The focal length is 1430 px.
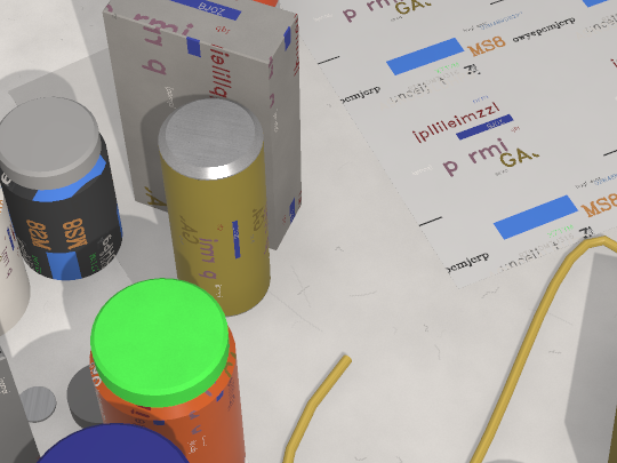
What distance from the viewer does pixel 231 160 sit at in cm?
70.7

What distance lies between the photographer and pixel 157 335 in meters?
0.654

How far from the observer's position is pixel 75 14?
953mm

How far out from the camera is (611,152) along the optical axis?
880 millimetres

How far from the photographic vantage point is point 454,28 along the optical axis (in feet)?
3.091

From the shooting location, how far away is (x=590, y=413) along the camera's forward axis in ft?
2.540

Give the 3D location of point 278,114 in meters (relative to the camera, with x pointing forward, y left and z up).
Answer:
(0.752, 0.016, 0.061)

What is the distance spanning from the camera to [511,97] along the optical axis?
90.6 cm

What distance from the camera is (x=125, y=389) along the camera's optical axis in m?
0.639

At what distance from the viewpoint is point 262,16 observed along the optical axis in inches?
28.60
